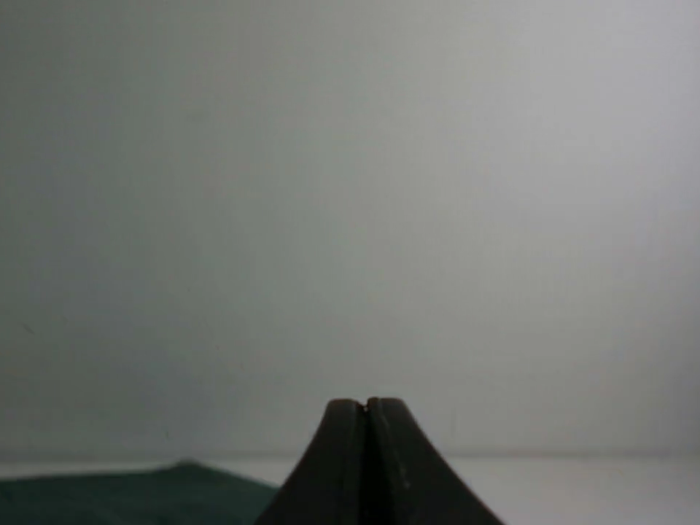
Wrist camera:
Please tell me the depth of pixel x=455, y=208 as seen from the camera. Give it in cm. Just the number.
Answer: 73.3
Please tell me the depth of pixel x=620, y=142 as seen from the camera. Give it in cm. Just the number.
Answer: 72.1
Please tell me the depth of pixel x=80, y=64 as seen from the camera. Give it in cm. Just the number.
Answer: 67.8
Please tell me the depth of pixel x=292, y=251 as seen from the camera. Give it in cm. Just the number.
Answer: 74.1
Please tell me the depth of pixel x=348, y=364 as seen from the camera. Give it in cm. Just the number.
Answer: 78.0
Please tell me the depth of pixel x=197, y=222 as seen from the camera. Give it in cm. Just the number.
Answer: 72.9
